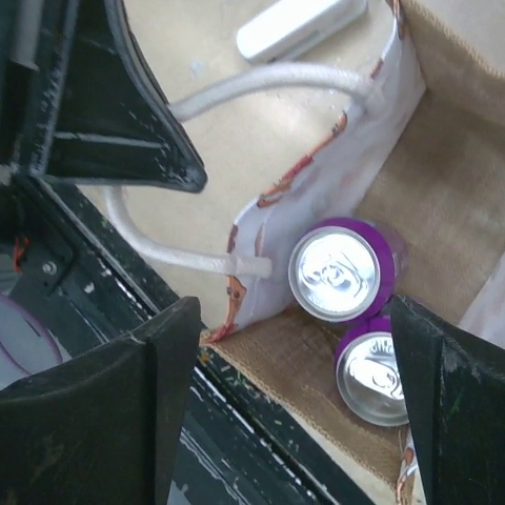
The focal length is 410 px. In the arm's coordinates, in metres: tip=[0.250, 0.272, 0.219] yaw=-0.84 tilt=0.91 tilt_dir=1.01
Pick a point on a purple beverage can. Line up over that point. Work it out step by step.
Purple beverage can: pixel (346, 263)
Spot straight below the gripper: (350, 280)
Offset right in the image: about -0.002 m
Offset up in the image: about 0.010 m
Image right, in the arm's axes = (cos(yaw), sin(yaw)) = (cos(-0.84), sin(-0.84)) = (0.667, -0.745)
Image up, in the arm's axes = (-sin(yaw), cos(yaw)) = (0.745, 0.667)
Move = offset right * image right + offset up * image up = -0.002 * (0.667, -0.745) + 0.010 * (0.745, 0.667) = (0.006, 0.008) m
New position = tip + move = (0.250, 0.272) + (0.006, 0.008) = (0.256, 0.280) m
Distance to move = sqrt(0.006^2 + 0.008^2) = 0.010 m
Lined up before the move (within 0.02 m)? 0.010 < 0.02, so yes
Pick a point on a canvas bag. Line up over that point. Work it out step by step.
Canvas bag: pixel (486, 141)
Spot straight below the gripper: (350, 280)
Offset right in the image: about 0.080 m
Offset up in the image: about 0.097 m
Image right, in the arm's axes = (cos(yaw), sin(yaw)) = (cos(-0.84), sin(-0.84)) = (0.667, -0.745)
Image up, in the arm's axes = (-sin(yaw), cos(yaw)) = (0.745, 0.667)
Move = offset right * image right + offset up * image up = 0.080 * (0.667, -0.745) + 0.097 * (0.745, 0.667) = (0.126, 0.005) m
New position = tip + move = (0.250, 0.272) + (0.126, 0.005) = (0.376, 0.277) m
Distance to move = sqrt(0.126^2 + 0.005^2) = 0.126 m
Lined up before the move (within 0.02 m)? 0.126 >= 0.02, so no
